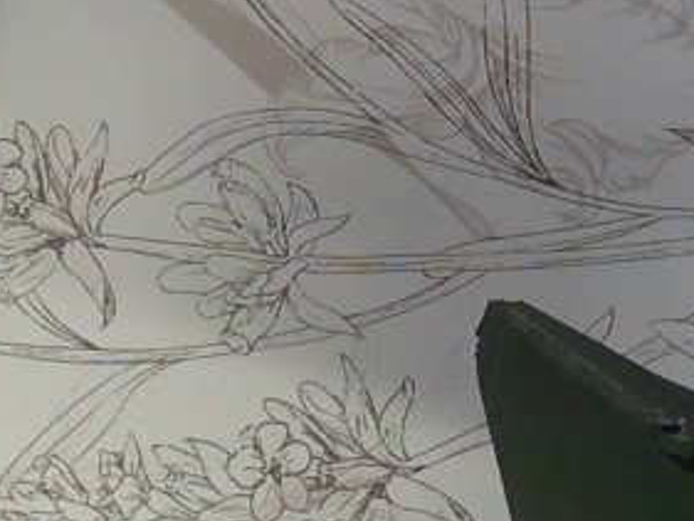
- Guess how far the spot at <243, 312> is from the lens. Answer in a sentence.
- The spot at <243, 312> is at a depth of 9.1 in.
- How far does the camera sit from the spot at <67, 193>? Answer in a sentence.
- Measured from the camera, the spot at <67, 193> is 9.3 in away.
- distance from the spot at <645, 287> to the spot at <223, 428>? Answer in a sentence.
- A straight line from the spot at <645, 287> to the spot at <223, 428> would be 4.0 in long.
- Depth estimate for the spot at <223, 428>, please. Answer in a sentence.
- The distance from the camera to the spot at <223, 428> is 9.0 in.
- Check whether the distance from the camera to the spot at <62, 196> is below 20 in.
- Yep.
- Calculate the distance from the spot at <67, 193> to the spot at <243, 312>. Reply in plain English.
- Straight-line distance, the spot at <67, 193> to the spot at <243, 312>: 2.1 in.
